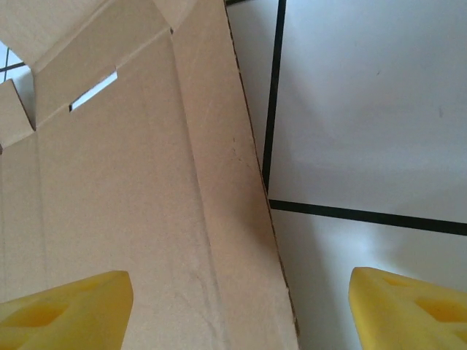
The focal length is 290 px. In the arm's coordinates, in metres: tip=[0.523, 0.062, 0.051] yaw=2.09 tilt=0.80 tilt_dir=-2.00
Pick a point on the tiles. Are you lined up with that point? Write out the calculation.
Tiles: at (365, 109)
Spot straight below the gripper: (281, 269)
Offset right in the image ≈ 0.038 m
Offset up in the image ≈ 0.062 m
Image right, in the arm's axes = (cos(yaw), sin(yaw)) = (cos(2.09), sin(2.09)) = (-0.496, 0.868)
Image up, in the arm's axes = (-sin(yaw), cos(yaw)) = (-0.868, -0.496)
Move = offset right × image right + offset up × image up = 0.038 × (-0.496, 0.868) + 0.062 × (-0.868, -0.496) = (-0.073, 0.002) m
Goal = tip + move = (0.523, 0.062) + (-0.073, 0.002) = (0.450, 0.064) m
Length of the move = √((-0.073)² + 0.002²) = 0.073 m
Lined up (within 0.02 m)? 0.073 ≥ 0.02, so no
